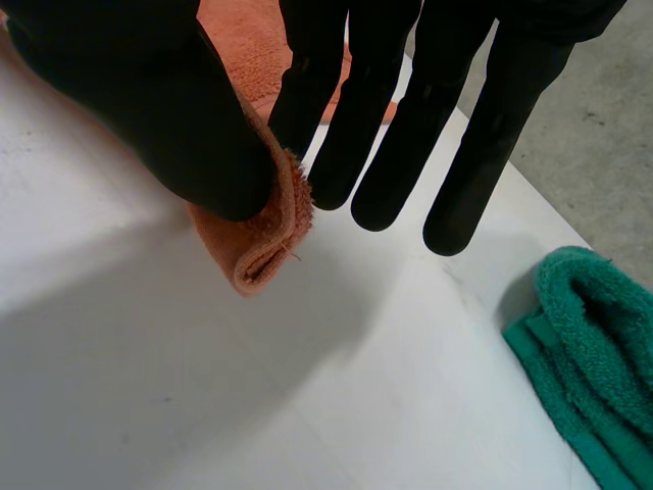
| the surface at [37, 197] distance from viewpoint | 5.2 inches. |
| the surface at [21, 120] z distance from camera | 5.7 inches. |
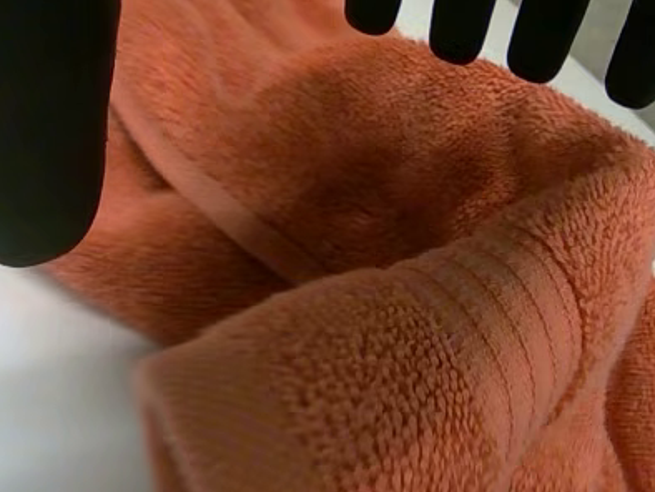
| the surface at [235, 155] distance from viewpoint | 9.0 inches. |
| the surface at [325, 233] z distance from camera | 8.8 inches. |
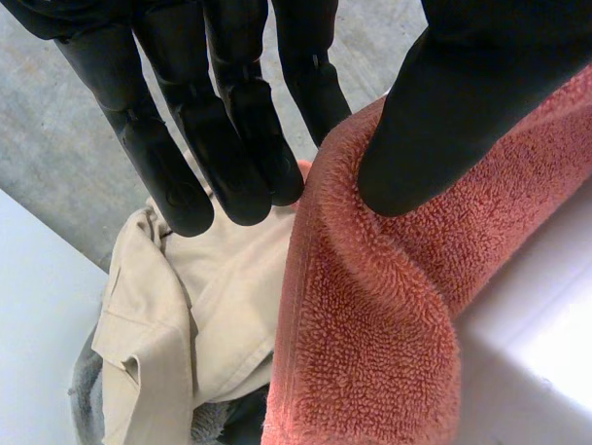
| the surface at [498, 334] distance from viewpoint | 7.3 inches. |
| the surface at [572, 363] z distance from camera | 6.4 inches. |
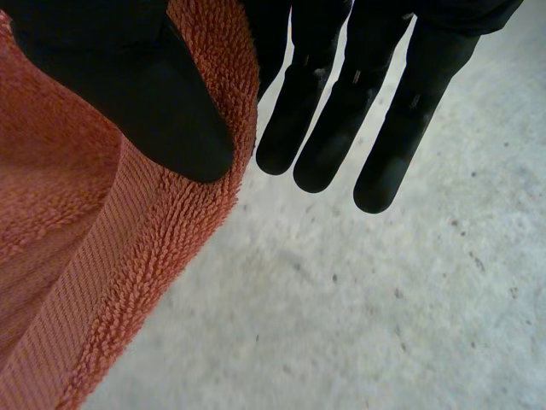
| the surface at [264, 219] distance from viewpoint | 21.8 inches. |
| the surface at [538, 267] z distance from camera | 24.5 inches. |
